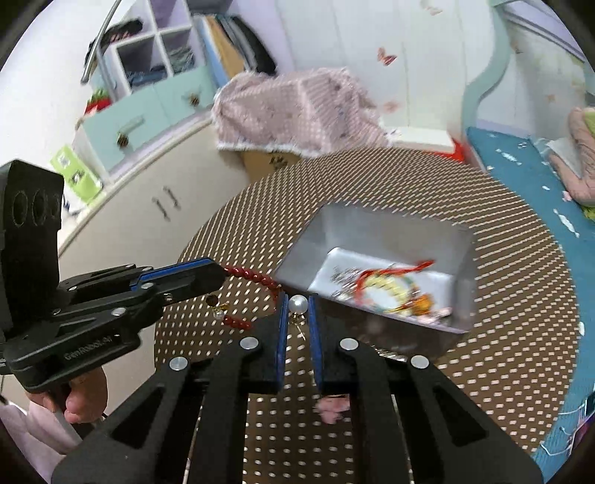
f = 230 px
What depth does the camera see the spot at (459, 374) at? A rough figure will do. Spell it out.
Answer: thirteen centimetres
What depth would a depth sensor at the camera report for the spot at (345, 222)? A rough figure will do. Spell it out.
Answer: twenty-two centimetres
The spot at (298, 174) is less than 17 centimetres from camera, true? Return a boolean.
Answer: false
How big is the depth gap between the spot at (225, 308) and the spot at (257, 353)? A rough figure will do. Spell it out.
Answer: seventeen centimetres
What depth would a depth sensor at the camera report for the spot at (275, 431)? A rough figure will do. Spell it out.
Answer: fourteen centimetres
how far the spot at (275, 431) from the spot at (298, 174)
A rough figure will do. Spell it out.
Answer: thirty-nine centimetres
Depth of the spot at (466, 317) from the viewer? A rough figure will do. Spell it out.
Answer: eleven centimetres
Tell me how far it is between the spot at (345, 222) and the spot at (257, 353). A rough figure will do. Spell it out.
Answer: seventeen centimetres
